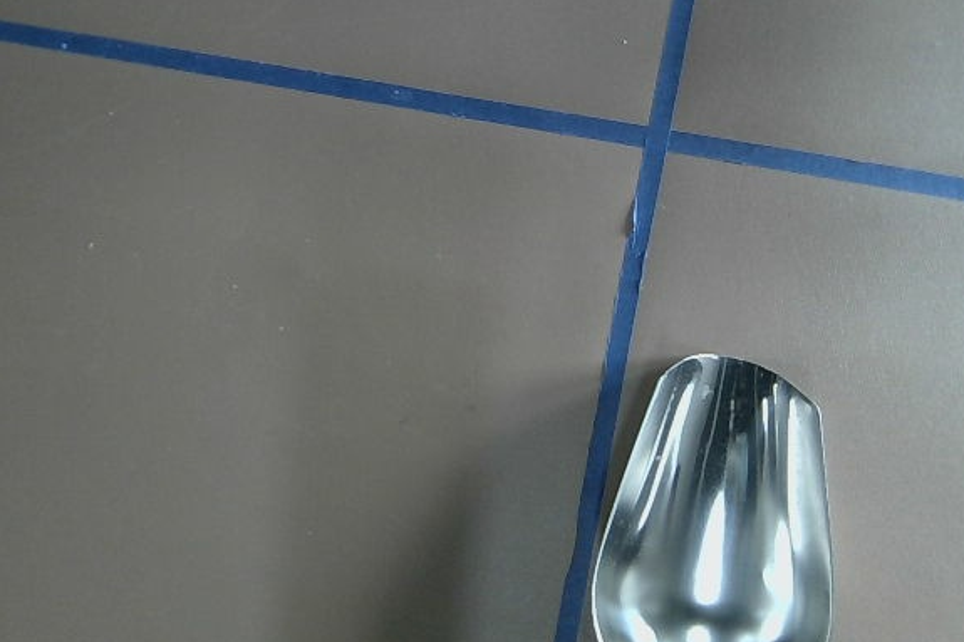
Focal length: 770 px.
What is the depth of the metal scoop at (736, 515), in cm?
32.4
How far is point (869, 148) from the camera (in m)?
0.349
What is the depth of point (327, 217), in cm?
36.6
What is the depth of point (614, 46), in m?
0.356
